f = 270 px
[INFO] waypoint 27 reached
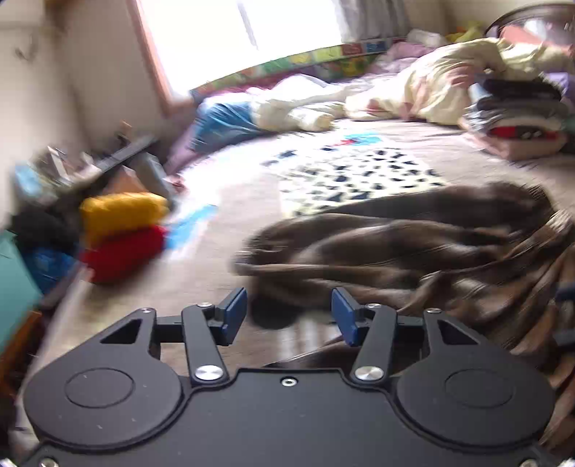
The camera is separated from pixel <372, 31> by 132.7 centimeters.
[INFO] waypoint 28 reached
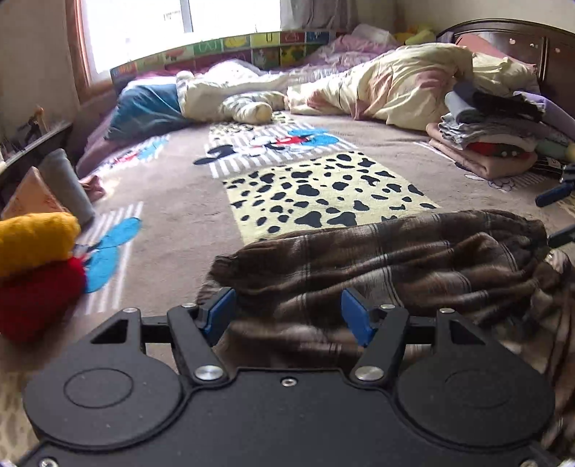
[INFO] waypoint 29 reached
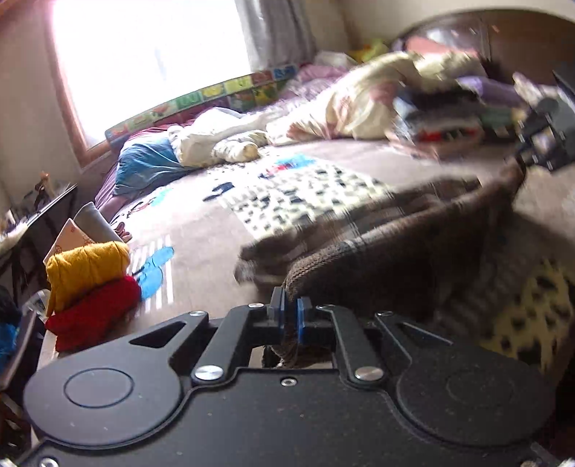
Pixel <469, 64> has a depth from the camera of 73.2 centimeters.
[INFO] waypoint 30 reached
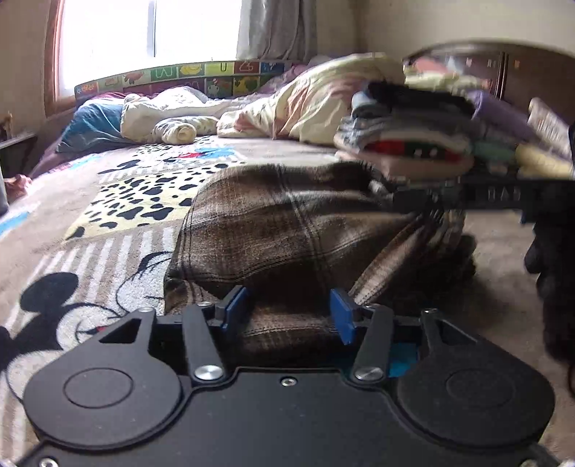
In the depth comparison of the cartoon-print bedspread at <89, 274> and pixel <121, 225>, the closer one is the cartoon-print bedspread at <89, 274>.
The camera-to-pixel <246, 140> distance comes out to 83.5 centimeters.
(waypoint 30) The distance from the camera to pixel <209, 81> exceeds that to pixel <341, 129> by 90.5 centimeters.
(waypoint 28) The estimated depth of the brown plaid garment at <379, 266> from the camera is 26.4 centimeters.
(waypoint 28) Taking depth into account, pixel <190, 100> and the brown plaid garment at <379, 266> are 100.8 centimeters apart.
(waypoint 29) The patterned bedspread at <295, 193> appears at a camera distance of 63.0 centimeters.
